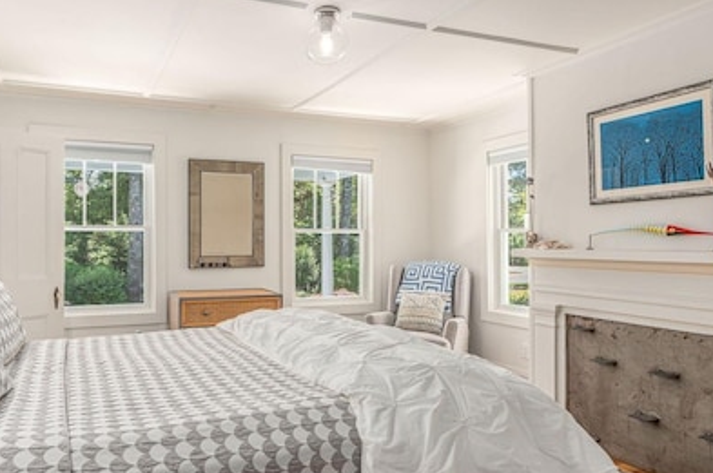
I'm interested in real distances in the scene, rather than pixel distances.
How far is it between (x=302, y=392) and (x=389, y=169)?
4.12m

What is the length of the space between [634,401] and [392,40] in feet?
8.14

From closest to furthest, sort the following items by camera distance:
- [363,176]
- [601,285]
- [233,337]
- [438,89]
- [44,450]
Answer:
[44,450] < [233,337] < [601,285] < [438,89] < [363,176]

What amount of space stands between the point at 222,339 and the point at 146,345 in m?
0.35

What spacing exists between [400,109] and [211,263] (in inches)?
85.2

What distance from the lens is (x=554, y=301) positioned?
377cm

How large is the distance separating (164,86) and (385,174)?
235 centimetres

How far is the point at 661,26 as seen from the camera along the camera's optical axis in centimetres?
322

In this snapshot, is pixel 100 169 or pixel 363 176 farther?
pixel 363 176

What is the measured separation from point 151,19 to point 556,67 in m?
2.60

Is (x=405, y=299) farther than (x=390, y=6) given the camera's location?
Yes

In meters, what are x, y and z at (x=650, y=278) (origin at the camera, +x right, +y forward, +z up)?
(1.58, 3.20, -0.23)

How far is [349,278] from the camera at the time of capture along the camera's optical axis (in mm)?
5486

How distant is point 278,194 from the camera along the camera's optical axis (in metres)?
5.02

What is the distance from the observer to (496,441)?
1.56 meters

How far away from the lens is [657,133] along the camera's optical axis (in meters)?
3.21

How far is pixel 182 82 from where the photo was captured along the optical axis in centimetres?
397

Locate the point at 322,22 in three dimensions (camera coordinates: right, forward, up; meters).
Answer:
(-0.19, 2.89, 1.11)

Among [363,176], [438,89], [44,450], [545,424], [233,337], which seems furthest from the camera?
[363,176]

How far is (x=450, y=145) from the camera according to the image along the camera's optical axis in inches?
216

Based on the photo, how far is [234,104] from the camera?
4649mm

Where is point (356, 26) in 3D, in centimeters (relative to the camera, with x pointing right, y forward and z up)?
(-2, 308, 116)

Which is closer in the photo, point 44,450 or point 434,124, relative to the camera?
point 44,450
